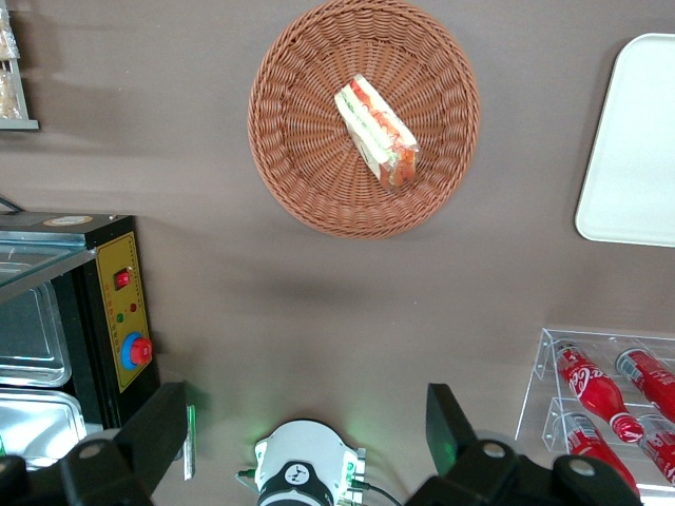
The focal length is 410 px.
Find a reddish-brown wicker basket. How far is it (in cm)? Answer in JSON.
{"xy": [387, 41], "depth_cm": 52.6}
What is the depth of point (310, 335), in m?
0.68
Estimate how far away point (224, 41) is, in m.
0.55
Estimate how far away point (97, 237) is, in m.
0.54
